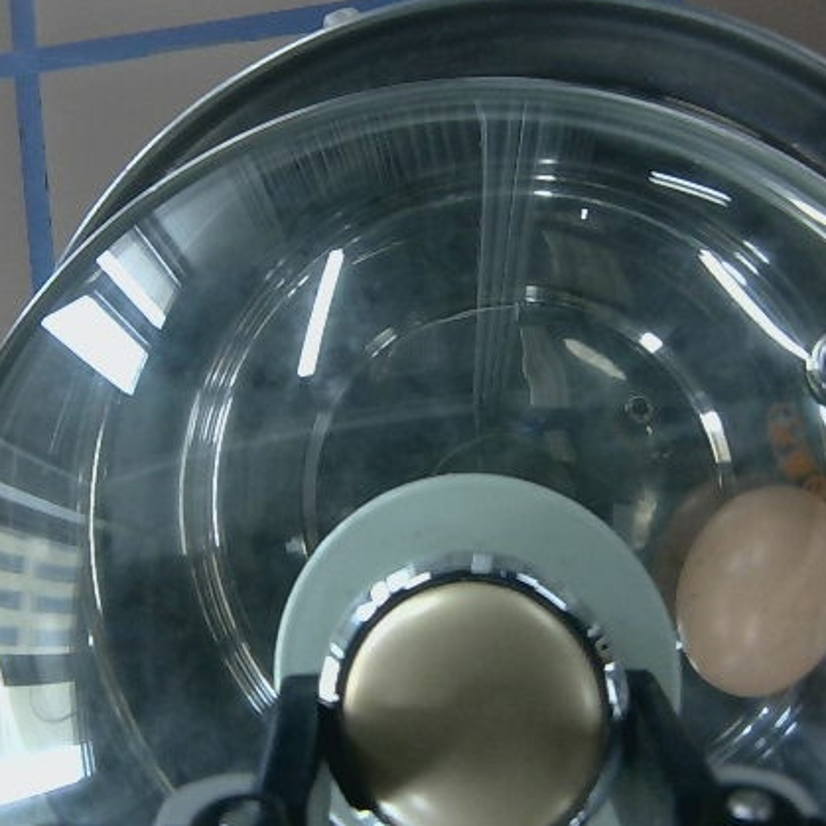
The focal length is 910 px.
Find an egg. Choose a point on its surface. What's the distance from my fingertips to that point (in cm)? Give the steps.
Where the fingertips would meet: at (465, 724), depth ≈ 16.0 cm
Egg: at (767, 574), depth ≈ 22.2 cm
Ahead = object depth - fingertip depth = 22.2 - 16.0 = 6.2 cm
Right of the fingertips ≈ 7.8 cm
Down from the fingertips ≈ -1.3 cm
Distance = √(ahead² + right² + down²) = √(6.2² + 7.8² + (-1.3)²) = 10.0 cm
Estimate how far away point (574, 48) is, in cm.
20.3
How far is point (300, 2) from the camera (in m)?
0.338
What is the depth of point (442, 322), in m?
0.249
